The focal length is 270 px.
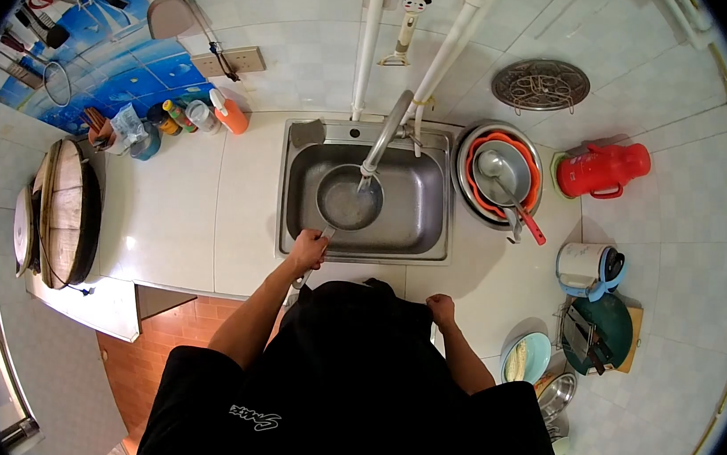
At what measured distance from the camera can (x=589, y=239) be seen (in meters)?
0.85

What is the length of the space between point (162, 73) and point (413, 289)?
95.3cm

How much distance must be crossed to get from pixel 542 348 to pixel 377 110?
3.376ft

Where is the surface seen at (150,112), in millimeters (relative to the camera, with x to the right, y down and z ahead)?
(-680, -375, 618)

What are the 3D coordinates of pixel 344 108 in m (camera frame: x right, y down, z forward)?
(-0.058, -0.370, 0.789)

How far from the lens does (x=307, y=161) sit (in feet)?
3.13

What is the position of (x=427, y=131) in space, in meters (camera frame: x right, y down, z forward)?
(0.210, -0.316, 0.840)

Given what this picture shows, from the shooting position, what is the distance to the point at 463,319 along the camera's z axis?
831 millimetres

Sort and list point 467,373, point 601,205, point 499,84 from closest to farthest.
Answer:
point 467,373
point 499,84
point 601,205

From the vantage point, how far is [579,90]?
1.489 ft

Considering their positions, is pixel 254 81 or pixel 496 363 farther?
pixel 496 363

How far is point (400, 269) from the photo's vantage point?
795mm

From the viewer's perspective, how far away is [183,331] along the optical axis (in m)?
1.41

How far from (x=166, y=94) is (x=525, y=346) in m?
1.47

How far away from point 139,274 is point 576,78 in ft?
4.75

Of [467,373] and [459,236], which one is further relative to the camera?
[459,236]

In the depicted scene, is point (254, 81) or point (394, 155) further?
point (394, 155)

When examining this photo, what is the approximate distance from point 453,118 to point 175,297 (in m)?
1.37

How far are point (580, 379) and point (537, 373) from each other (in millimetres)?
278

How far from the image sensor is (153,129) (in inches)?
27.73

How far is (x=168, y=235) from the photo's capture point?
75.1 centimetres

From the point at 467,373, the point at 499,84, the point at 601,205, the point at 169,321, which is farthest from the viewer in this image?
the point at 169,321

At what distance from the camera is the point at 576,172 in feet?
2.45
